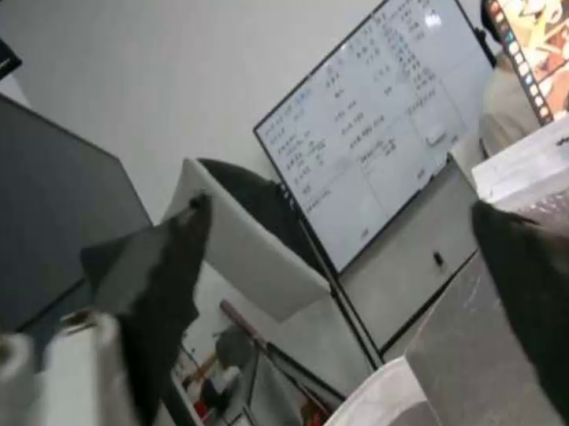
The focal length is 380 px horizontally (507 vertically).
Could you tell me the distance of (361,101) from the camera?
3.066m

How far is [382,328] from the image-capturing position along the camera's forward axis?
3.273m

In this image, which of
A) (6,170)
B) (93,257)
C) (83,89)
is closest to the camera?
(6,170)

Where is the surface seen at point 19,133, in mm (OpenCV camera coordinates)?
(-601, -135, 907)

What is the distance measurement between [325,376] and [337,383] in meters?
0.117

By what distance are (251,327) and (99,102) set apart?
68.52 inches

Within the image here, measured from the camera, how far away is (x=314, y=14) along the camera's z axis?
3.080 metres

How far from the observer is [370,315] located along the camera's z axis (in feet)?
10.691

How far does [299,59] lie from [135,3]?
1297 millimetres

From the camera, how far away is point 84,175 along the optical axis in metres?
1.144

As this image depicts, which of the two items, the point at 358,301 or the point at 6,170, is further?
the point at 358,301

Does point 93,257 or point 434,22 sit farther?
point 434,22

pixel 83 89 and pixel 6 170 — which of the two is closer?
pixel 6 170

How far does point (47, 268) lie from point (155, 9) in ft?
8.770

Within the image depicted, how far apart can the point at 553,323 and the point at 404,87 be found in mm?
3227

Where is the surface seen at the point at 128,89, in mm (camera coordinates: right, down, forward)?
(-1197, -713, 3029)

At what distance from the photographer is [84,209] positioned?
3.377ft

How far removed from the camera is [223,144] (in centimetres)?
304.3

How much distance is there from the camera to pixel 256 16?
10.049 feet

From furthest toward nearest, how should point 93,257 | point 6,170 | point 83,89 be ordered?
point 83,89 → point 93,257 → point 6,170

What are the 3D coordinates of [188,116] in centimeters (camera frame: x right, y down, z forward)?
(-73.8, -55.9, 303.6)

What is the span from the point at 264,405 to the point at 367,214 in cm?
136.8

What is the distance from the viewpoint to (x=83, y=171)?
114.8cm
